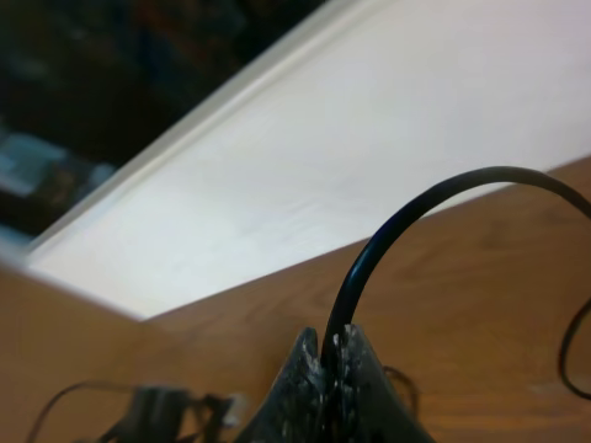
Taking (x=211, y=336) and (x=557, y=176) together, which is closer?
(x=557, y=176)

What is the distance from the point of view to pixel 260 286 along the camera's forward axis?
3.047ft

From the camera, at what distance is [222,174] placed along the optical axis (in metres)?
0.679

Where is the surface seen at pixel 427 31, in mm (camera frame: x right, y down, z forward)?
(150, -216, 441)

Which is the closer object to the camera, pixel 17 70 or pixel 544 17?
pixel 544 17

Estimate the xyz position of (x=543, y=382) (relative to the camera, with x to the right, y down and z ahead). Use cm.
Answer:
(28.8, 18.6, 44.2)

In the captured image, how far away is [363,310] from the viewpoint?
682 mm

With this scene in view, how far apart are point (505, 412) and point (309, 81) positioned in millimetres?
471

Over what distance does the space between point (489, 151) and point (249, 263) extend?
0.542m

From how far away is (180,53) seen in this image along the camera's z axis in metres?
0.718

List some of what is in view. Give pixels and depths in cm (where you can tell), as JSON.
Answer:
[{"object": "black cable", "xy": [472, 181]}, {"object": "pale wall", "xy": [424, 123], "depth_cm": 53.9}]

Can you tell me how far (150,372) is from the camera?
42.00 inches

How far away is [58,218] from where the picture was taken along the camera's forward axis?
3.274 ft

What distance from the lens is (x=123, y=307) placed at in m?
1.180

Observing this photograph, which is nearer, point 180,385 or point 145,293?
point 180,385

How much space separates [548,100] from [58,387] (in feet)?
4.017

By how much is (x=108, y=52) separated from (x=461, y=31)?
61.3 centimetres

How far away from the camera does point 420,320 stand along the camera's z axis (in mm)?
596
